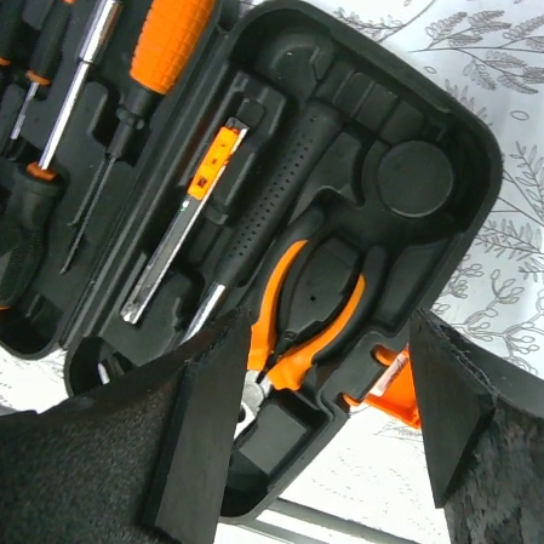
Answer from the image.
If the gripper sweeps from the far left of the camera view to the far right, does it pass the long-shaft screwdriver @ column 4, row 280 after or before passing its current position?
Before.
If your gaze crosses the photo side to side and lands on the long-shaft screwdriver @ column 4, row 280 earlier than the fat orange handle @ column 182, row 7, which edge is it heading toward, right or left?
Right.
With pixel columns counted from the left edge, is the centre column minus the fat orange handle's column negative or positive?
Positive.
